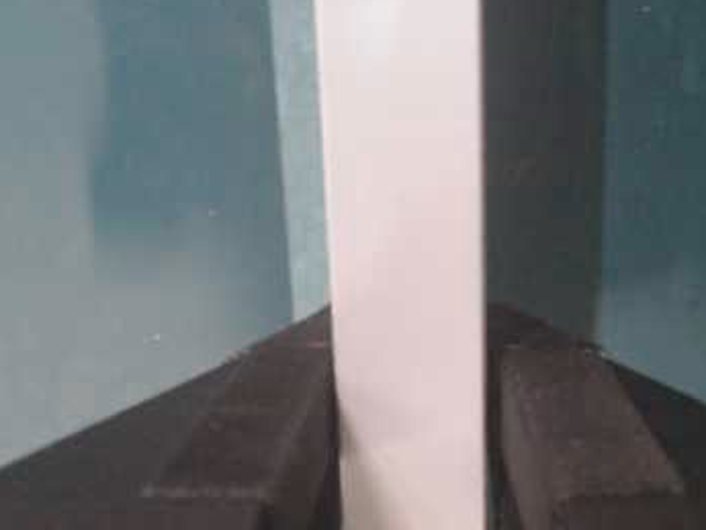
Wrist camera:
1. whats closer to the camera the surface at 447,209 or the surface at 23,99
The surface at 447,209.
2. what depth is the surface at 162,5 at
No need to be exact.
Around 172mm.
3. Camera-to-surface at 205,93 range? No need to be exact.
Around 175mm.
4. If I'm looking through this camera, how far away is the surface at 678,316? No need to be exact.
Around 179mm.
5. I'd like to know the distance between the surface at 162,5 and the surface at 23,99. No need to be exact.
Around 23mm.
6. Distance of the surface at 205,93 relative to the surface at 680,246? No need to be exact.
Around 66mm.
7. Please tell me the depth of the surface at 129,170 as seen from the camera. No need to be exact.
Around 180mm.
